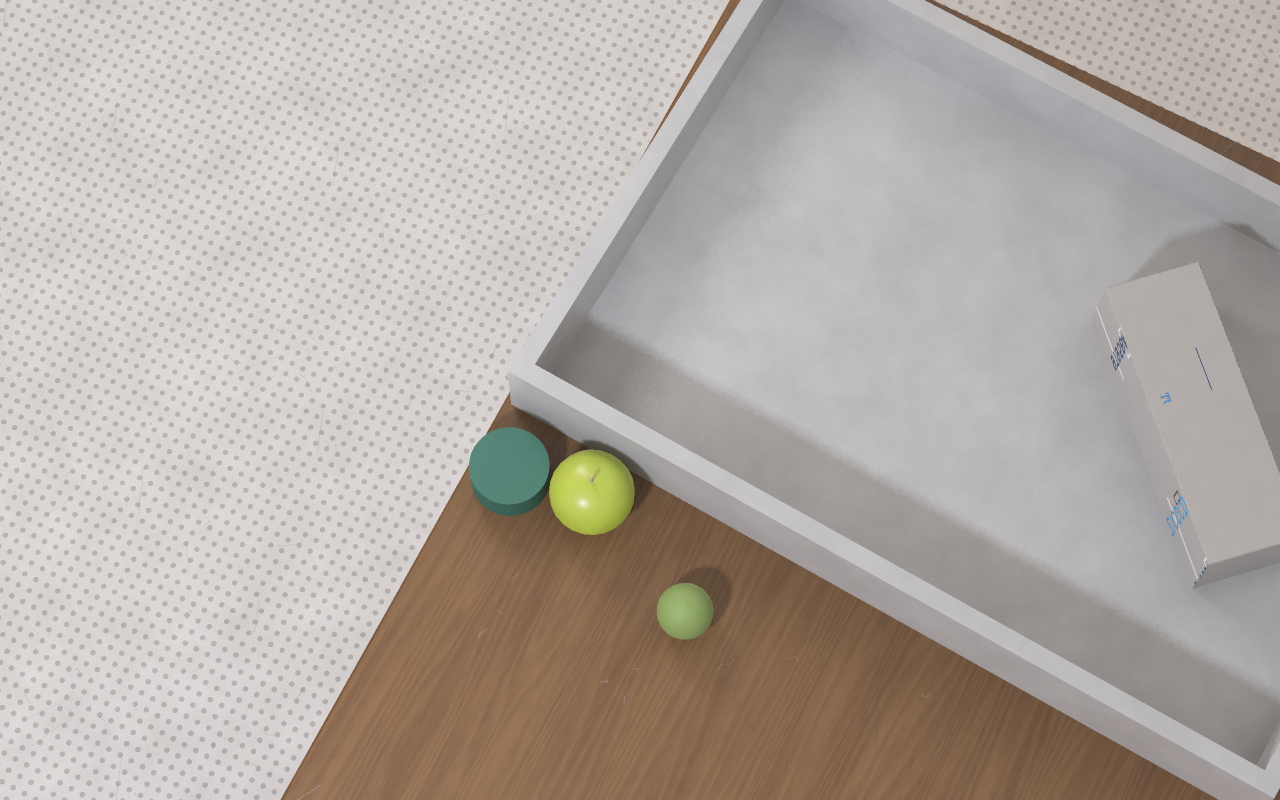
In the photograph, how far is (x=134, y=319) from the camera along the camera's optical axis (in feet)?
9.472

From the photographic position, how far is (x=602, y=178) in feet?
9.634

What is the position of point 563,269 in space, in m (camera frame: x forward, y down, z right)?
(2.906, -0.128, -0.075)

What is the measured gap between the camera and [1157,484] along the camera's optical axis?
2.122 meters

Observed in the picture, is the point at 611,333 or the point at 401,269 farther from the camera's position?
the point at 401,269

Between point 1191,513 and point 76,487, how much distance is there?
120.3 centimetres

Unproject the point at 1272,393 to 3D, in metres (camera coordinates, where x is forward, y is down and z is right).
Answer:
(2.157, -0.005, 0.460)

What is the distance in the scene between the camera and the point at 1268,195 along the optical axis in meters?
2.128

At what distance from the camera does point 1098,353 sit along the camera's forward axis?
2166 mm

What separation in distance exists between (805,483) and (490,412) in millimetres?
774

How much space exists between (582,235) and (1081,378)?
33.81 inches

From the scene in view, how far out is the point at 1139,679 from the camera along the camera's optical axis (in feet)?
6.860

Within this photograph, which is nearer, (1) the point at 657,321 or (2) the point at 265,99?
(1) the point at 657,321

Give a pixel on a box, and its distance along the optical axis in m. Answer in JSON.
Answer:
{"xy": [1193, 422], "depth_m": 2.080}

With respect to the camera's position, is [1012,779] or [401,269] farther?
[401,269]

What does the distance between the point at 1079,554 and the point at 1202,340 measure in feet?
0.575

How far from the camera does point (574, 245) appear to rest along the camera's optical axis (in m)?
2.914

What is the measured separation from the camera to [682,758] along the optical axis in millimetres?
2074
